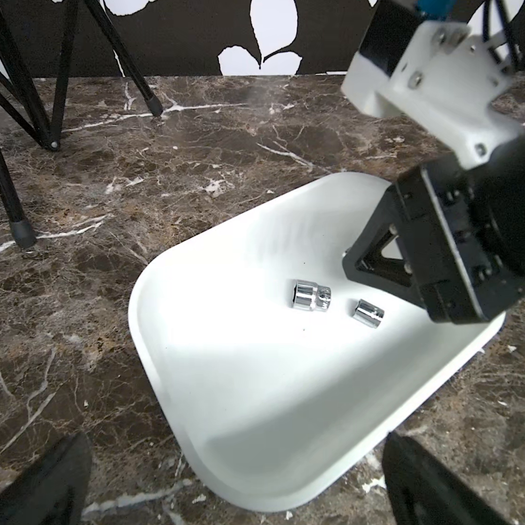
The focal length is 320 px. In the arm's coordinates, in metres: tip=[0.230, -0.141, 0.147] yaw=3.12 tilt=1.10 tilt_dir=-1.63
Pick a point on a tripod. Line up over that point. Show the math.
Tripod: pixel (43, 129)
Where the gripper would land: (231, 475)
Offset right in the image ~ -0.211 m
Offset up in the image ~ 0.314 m
Image right, in the arm's axes = (cos(yaw), sin(yaw)) = (cos(3.12), sin(3.12)) = (-1.000, 0.022)
Image up, in the arm's axes = (-sin(yaw), cos(yaw)) = (-0.022, -1.000)
Move = offset right * image right + offset up * image up = -0.211 * (-1.000, 0.022) + 0.314 * (-0.022, -1.000) = (0.204, -0.319) m
Goal = tip + move = (0.230, -0.141) + (0.204, -0.319) = (0.434, -0.460) m
Length of the move = sqrt(0.204**2 + (-0.319)**2) = 0.379 m
Lined up already (within 0.02 m)? 0.379 >= 0.02, so no
